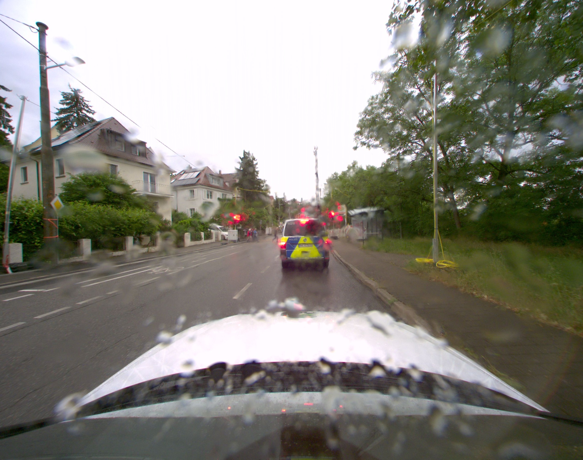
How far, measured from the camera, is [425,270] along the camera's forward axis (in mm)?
5910

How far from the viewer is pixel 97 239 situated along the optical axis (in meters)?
11.1

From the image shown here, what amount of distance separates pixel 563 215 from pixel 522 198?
58.7 inches

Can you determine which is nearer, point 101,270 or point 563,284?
point 563,284

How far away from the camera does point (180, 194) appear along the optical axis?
120 feet

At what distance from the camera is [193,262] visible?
10.2m

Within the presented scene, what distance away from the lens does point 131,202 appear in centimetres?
1664

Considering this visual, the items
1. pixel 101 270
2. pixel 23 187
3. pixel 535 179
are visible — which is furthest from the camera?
pixel 23 187

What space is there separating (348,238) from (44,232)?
18583 millimetres

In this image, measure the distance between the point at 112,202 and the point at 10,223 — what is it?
7677 millimetres

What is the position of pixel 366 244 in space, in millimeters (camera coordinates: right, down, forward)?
(4586, 1026, 14139)

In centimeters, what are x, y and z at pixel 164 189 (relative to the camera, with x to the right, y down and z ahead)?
(-1483, -435, 2474)

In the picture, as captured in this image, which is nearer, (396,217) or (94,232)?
(94,232)

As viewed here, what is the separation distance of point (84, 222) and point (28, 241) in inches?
79.5

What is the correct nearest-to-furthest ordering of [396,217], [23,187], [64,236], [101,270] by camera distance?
[101,270] → [64,236] → [396,217] → [23,187]

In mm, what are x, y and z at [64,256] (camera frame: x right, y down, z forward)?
(-9959, 1195, 9414)

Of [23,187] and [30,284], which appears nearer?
[30,284]

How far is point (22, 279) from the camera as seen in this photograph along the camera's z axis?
6.77 m

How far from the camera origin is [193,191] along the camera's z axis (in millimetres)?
35417

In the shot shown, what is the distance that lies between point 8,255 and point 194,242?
11.9m

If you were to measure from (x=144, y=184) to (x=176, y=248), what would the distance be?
324 inches

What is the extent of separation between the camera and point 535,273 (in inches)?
198

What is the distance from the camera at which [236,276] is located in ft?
23.6
